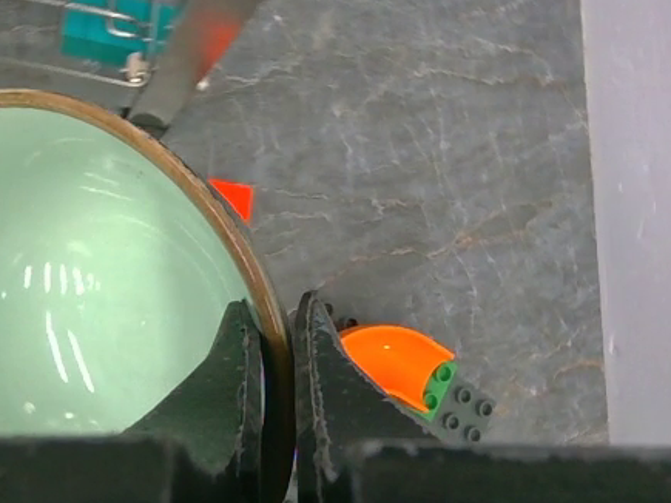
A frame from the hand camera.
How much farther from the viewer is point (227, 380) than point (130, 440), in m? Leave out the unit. 0.062
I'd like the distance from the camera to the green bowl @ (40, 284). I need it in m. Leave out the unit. 0.165
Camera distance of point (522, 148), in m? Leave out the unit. 0.419
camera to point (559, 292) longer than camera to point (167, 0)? yep
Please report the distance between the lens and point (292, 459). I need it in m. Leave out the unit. 0.066
